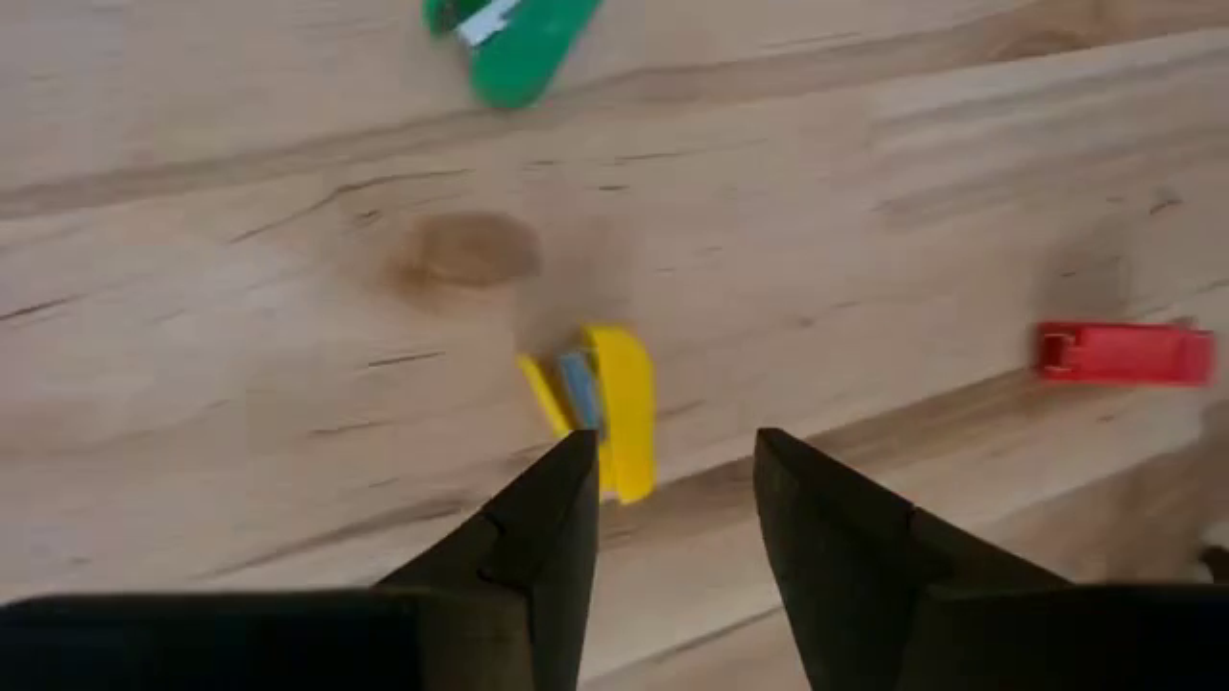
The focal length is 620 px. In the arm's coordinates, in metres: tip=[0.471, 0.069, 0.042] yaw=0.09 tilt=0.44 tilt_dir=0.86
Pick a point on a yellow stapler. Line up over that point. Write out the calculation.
Yellow stapler: at (600, 407)
Spot straight below the gripper: (628, 420)
Gap right in the picture: about -0.006 m
Gap up in the picture: about 0.003 m
Picture right, in the arm's axes = (cos(yaw), sin(yaw)) = (cos(0.09), sin(0.09)) = (0.996, 0.090)
Picture up, in the arm's axes = (-sin(yaw), cos(yaw)) = (-0.090, 0.996)
Move = gap right * picture right + gap up * picture up = -0.006 * (0.996, 0.090) + 0.003 * (-0.090, 0.996) = (-0.006, 0.002) m
Target = tip + move = (0.471, 0.069) + (-0.006, 0.002) = (0.465, 0.071) m
Length of the move = sqrt((-0.006)^2 + 0.002^2) = 0.006 m
Lined up before the move (within 0.02 m)? 0.006 < 0.02, so yes
